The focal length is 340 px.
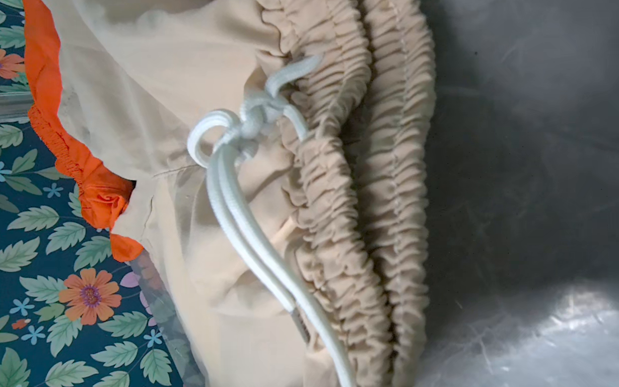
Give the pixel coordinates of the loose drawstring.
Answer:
(244,215)

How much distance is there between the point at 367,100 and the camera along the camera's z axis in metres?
0.114

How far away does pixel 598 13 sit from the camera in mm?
67

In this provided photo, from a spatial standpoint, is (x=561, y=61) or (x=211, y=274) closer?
(x=561, y=61)

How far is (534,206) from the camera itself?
89 mm

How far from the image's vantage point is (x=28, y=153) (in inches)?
32.96

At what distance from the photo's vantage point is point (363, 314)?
9.9 cm

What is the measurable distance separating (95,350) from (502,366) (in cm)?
83.5

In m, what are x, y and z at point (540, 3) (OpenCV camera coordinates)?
(0.058, -0.045, 0.077)

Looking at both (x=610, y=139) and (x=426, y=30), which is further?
(x=426, y=30)

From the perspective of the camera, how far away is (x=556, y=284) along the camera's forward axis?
88 millimetres

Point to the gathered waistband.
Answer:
(354, 142)

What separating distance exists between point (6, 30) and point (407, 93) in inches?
31.49

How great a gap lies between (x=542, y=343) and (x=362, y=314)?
0.062 meters

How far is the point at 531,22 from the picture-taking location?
0.261 ft

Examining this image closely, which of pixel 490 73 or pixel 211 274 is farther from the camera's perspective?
pixel 211 274

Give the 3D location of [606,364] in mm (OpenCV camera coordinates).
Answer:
(88, 48, 81)

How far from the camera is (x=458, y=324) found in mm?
123
